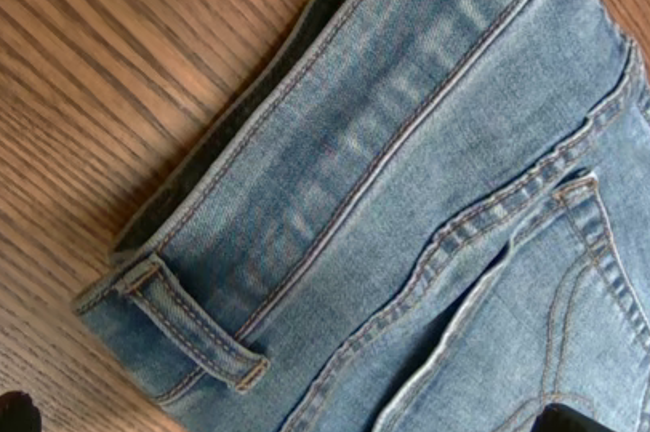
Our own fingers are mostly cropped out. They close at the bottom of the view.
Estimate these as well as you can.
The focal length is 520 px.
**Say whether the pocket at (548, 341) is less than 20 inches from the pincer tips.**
yes

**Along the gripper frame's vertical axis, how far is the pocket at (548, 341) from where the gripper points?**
down: 2.6 inches

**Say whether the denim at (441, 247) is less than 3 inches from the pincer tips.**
no

